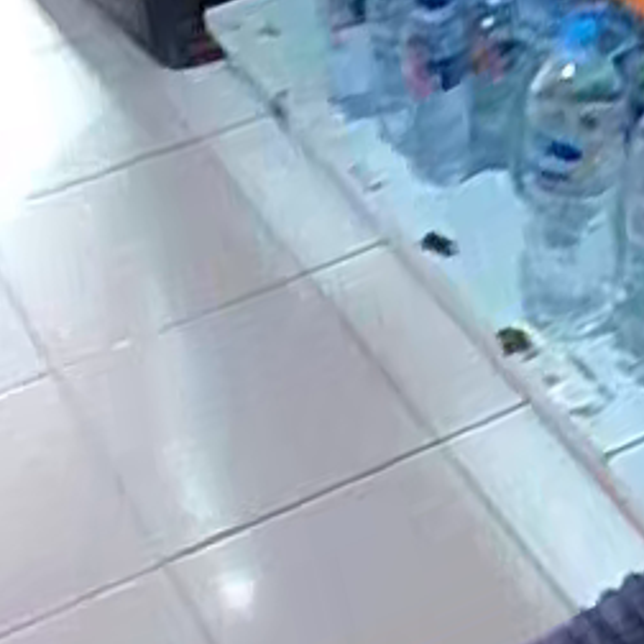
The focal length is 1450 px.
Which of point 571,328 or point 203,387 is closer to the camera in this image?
point 571,328

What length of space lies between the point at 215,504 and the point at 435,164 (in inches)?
19.63

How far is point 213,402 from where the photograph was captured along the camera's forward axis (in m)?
1.651

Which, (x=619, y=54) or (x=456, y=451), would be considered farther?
(x=456, y=451)

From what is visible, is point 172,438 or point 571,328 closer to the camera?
point 571,328

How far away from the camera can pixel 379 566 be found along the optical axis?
1530 mm

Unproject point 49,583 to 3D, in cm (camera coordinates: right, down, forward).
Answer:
(-31.1, 29.8, 164.2)

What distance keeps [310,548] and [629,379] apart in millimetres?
379

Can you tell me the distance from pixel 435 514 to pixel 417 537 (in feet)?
0.105

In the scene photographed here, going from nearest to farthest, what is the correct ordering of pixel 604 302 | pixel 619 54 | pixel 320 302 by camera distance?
pixel 619 54 < pixel 604 302 < pixel 320 302

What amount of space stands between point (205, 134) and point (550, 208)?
565mm

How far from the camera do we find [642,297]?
1.318 m

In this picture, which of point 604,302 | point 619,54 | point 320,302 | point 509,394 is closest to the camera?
point 619,54

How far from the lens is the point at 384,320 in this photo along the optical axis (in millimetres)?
1726

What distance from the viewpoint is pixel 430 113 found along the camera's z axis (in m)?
1.480

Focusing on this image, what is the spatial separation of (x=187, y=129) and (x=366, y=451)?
1.448ft

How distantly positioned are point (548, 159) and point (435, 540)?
0.467m

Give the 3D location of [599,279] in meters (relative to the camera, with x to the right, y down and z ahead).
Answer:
(0.257, -0.039, 1.348)

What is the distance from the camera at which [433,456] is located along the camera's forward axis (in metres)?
1.498

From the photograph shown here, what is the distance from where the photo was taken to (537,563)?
1505mm

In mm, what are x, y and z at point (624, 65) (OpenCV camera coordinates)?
(255, -215, 1236)

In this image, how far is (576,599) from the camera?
1.521m

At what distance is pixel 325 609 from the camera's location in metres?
1.519
